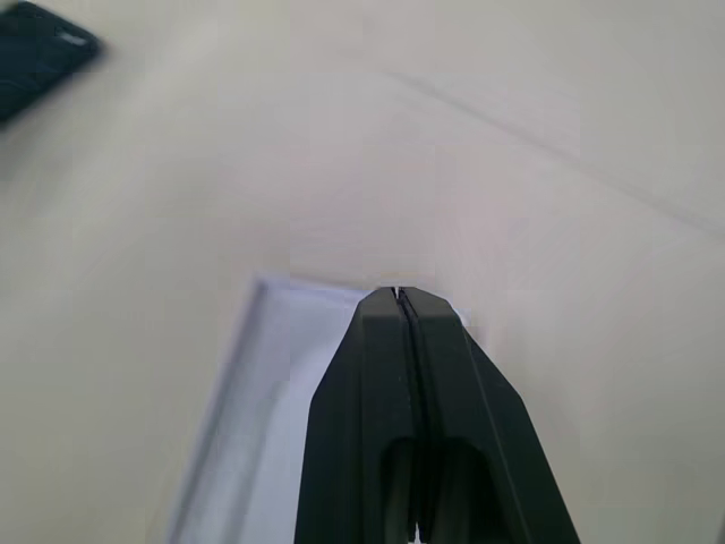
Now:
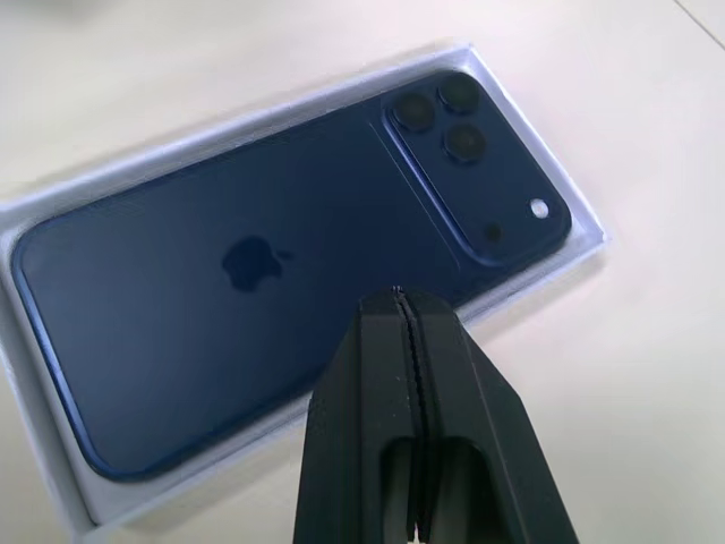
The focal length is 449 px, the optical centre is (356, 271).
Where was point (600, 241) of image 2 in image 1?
hidden
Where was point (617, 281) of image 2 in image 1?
hidden
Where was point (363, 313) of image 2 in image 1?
on the gripper
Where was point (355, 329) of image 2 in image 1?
on the gripper
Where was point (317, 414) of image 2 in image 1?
on the gripper
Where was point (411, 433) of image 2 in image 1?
on the gripper
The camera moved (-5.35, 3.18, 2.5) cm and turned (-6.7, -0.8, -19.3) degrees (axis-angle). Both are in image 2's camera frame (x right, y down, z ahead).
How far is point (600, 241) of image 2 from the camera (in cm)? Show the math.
Match in image 1: hidden, so can't triangulate
Estimated depth ~ 16.1 cm
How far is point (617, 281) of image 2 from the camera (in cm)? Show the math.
Match in image 1: hidden, so can't triangulate
Estimated depth ~ 15.7 cm
